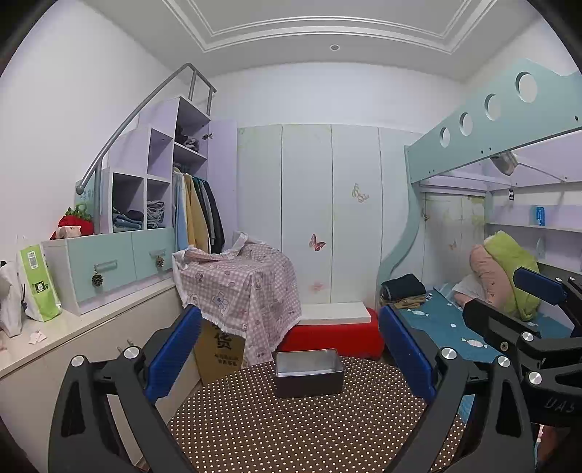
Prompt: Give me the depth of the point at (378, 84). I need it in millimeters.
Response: The depth is 1587 mm.

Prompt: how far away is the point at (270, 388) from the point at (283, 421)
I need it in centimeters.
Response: Around 10.9 cm.

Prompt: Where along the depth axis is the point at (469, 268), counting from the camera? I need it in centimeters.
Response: It's about 162.1 cm away.

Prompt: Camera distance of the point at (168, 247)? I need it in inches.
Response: Around 46.6 in.

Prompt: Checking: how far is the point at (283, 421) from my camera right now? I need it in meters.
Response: I'd estimate 0.336 m.

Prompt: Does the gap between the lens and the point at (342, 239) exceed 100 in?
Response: No.

